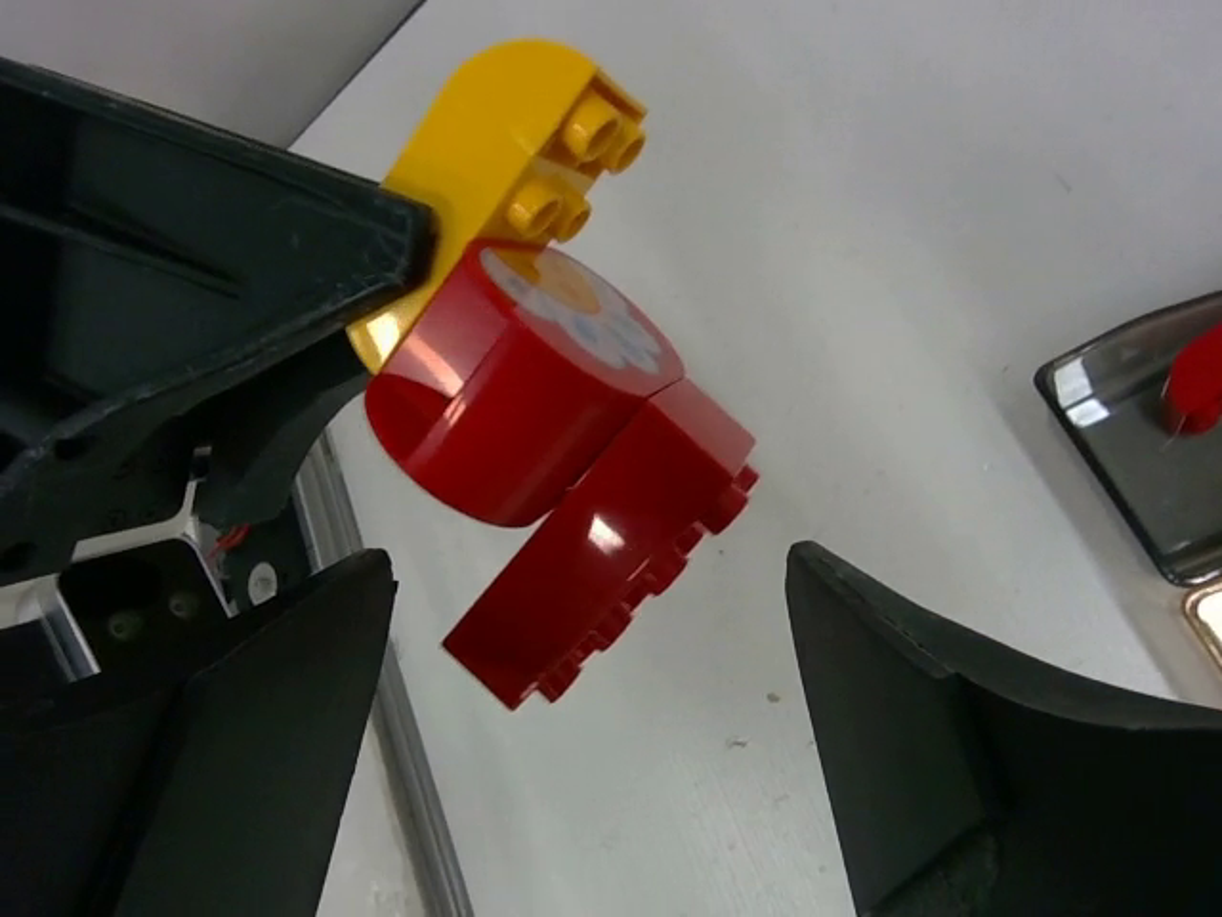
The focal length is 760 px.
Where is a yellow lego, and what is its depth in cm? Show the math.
Location: (524, 128)
Edges: (360, 354), (588, 59)
Span in pixels = √((588 − 360)² + (354 − 59)²) = 373 px
Real span ≈ 6.2 cm
Distance = focal length × real span ÷ span in pixels = 760 × 6.2 ÷ 373 = 12.6 cm
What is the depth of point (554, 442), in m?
0.118
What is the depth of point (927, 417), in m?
0.325
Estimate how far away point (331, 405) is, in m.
0.189
